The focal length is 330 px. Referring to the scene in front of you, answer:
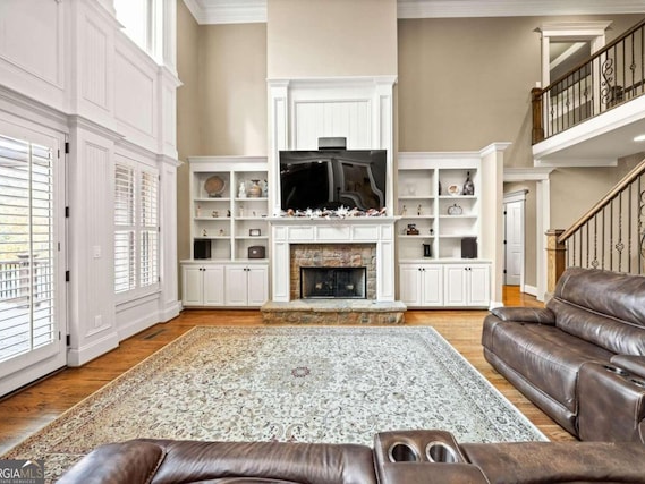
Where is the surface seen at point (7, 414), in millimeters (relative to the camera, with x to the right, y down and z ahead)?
(-2223, 1220, 2386)

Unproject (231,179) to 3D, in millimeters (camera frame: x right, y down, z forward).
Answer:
(-1571, -1085, 5737)

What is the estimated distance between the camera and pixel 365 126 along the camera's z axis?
5.33 meters

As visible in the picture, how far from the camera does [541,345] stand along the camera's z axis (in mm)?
2212

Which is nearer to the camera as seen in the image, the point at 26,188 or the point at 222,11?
the point at 26,188

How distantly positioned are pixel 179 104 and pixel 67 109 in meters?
2.45

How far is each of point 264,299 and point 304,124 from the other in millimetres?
2980

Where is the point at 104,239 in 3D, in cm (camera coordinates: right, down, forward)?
(-234, -2, 360)

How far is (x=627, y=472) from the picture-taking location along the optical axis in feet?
3.12

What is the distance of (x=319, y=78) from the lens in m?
5.17

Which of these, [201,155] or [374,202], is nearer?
[374,202]

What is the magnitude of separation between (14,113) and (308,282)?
152 inches

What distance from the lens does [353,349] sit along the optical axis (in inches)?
138

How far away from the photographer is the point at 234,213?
5.77 m

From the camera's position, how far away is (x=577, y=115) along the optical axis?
682cm

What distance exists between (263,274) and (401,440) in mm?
4582

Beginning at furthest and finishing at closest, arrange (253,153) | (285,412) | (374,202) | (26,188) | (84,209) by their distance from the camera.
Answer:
(253,153) → (374,202) → (84,209) → (26,188) → (285,412)

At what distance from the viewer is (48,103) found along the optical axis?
9.59ft

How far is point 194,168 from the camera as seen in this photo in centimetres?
581

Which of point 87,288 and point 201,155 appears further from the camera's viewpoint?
point 201,155

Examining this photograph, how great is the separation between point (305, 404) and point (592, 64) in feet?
25.2

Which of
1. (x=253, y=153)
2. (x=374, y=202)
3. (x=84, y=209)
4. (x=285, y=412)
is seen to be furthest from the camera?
(x=253, y=153)

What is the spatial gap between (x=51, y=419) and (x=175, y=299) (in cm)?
284
